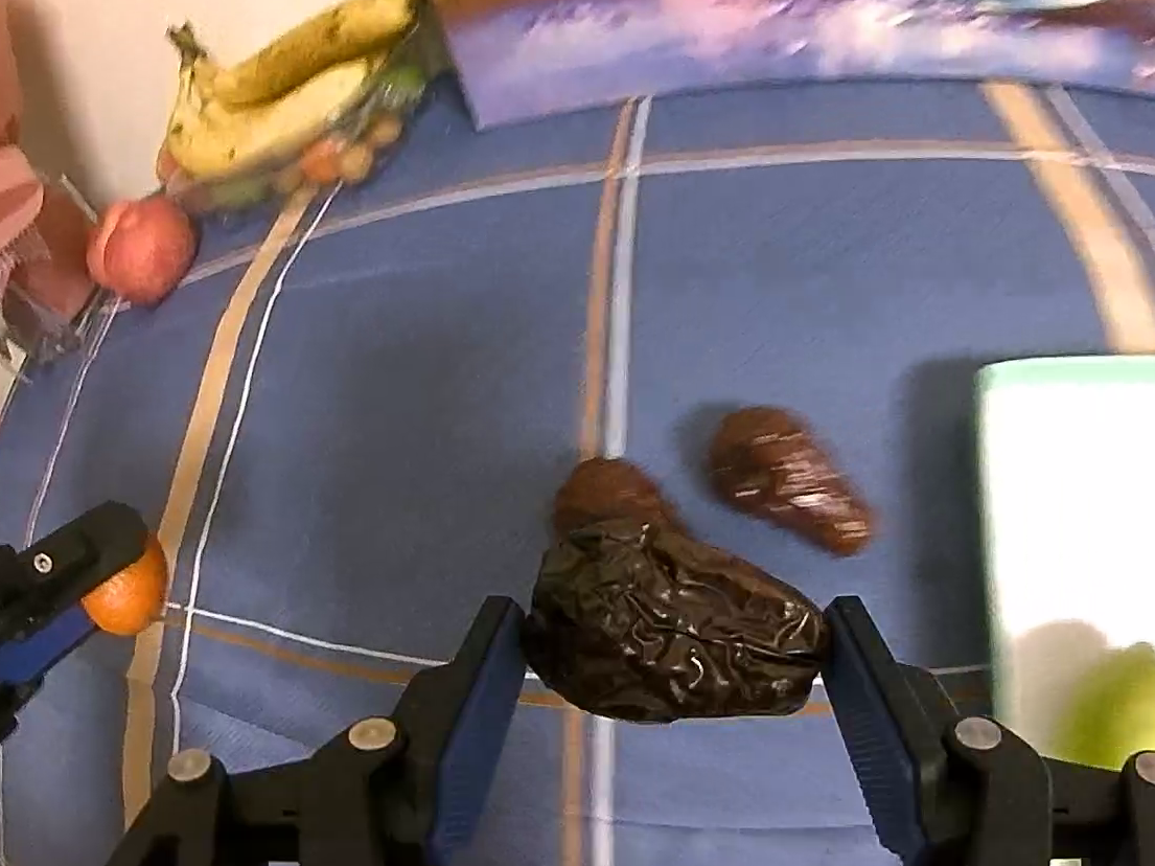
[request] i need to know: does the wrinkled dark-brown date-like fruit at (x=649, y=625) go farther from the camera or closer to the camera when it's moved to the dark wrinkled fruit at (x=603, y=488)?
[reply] farther
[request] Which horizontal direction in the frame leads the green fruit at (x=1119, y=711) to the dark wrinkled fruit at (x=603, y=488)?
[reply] left
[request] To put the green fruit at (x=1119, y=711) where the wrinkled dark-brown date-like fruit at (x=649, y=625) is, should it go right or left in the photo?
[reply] left
